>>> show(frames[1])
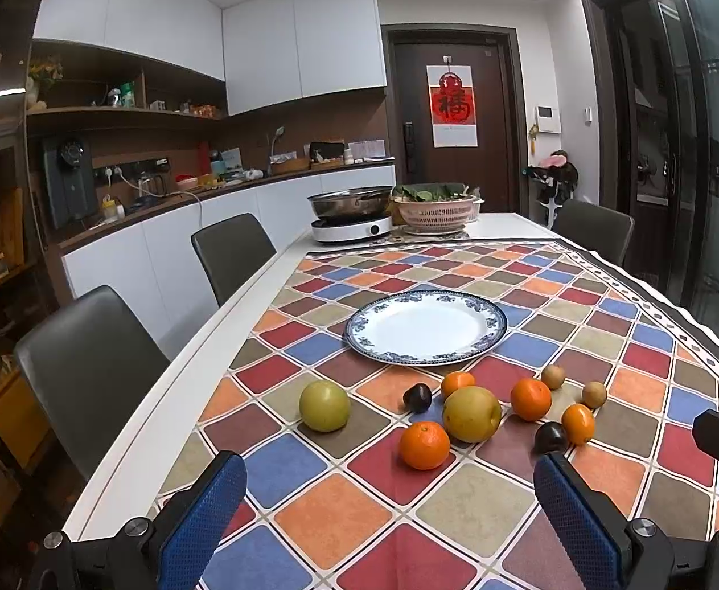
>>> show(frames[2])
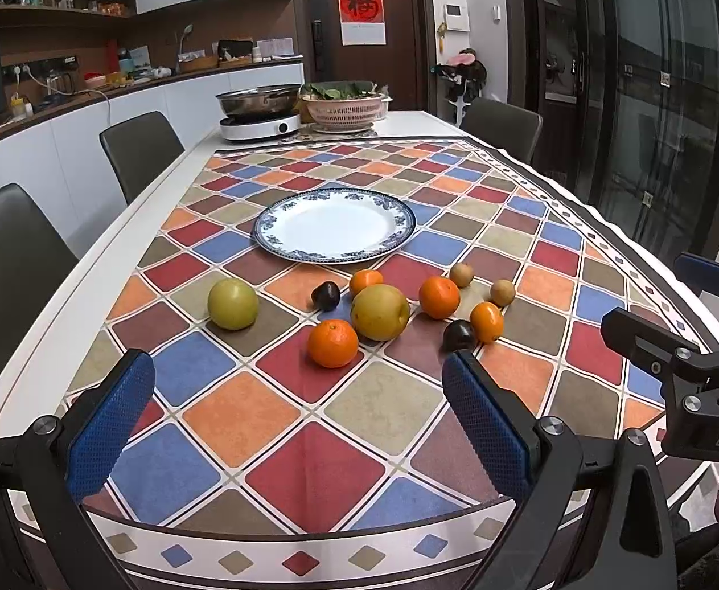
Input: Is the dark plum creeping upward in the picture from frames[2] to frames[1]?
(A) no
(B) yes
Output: A
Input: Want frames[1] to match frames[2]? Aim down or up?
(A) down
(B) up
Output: A
